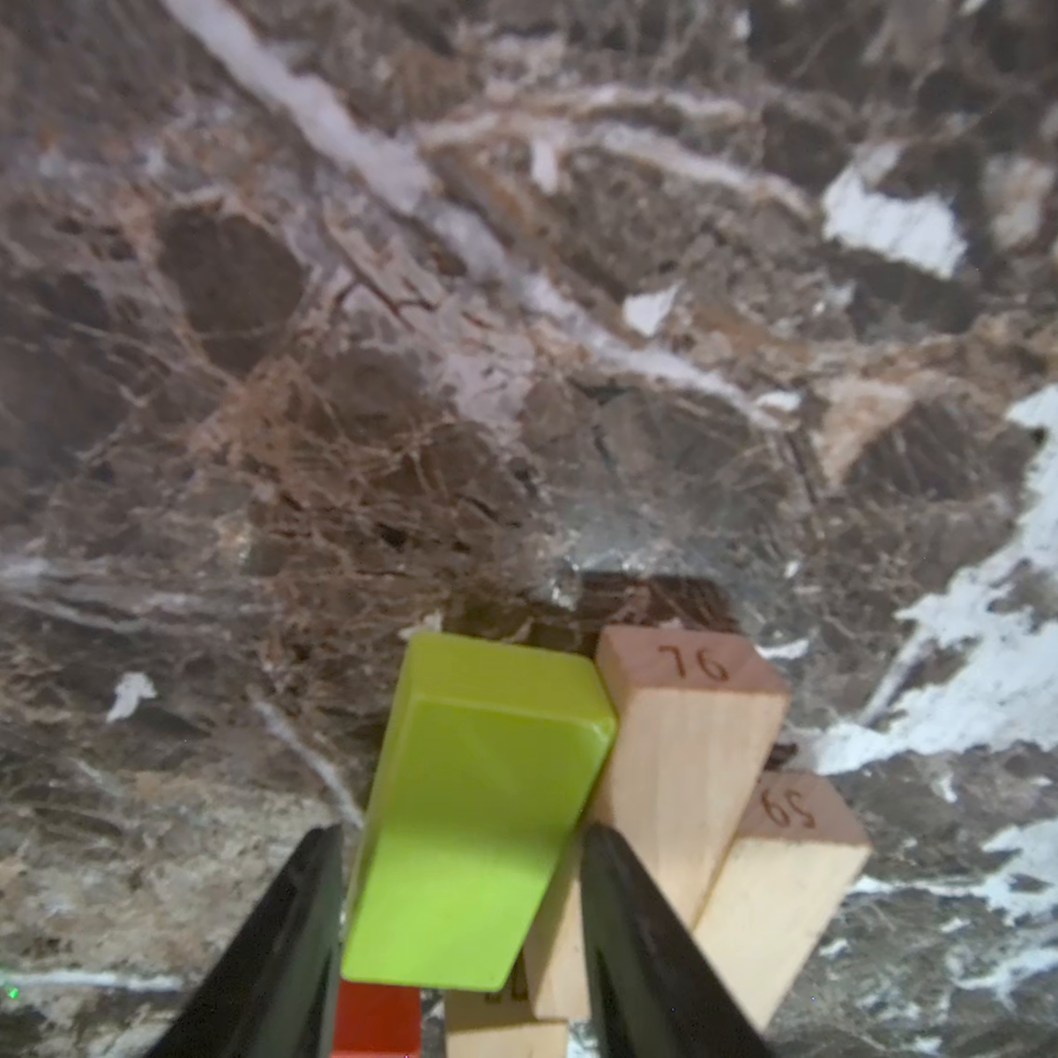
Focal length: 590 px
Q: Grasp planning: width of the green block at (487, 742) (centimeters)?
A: 3.0 centimeters
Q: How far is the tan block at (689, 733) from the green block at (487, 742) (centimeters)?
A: 3.0 centimeters
